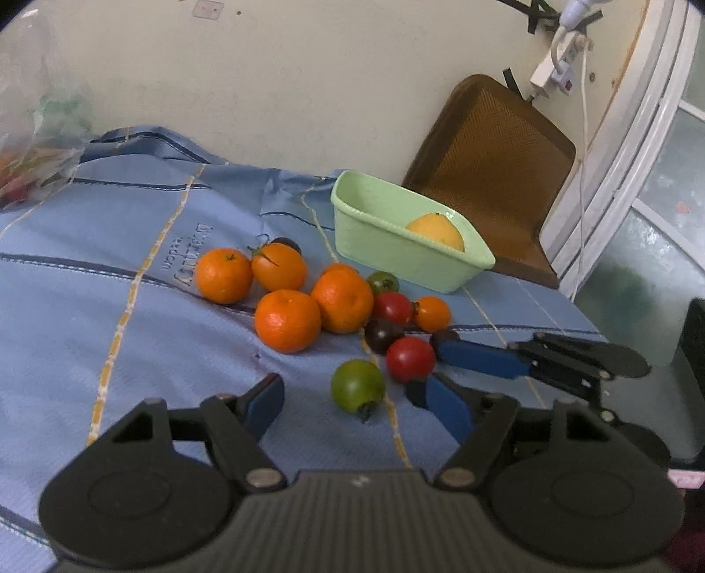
- Depth of the spot at [383, 436] from the viewer?
- 16.5 centimetres
- please estimate depth for the spot at [224, 97]
- 31.9 centimetres
- Tell me how far into the scene the spot at [145, 462] sits, measured from the camera.
- 5.6 centimetres
- How much deeper does the spot at [377, 151] sit in the image than the spot at [448, 264]?
- 14.4 centimetres
- I need to know: is the spot at [290, 410] over 40 centimetres from the camera? Yes or no?
- no
